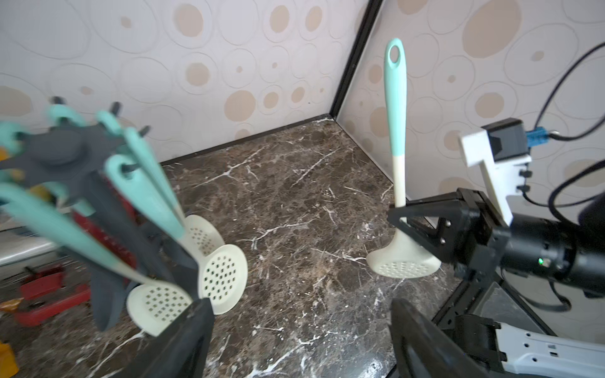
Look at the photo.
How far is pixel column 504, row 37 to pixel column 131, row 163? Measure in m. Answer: 0.72 meters.
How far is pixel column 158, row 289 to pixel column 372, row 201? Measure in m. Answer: 0.60 meters.
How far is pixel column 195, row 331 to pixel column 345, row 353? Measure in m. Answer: 0.49 meters.
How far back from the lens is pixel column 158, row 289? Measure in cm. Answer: 32 centimeters.
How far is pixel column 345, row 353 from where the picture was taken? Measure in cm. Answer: 46 centimeters.
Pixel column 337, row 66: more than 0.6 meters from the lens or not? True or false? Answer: True.
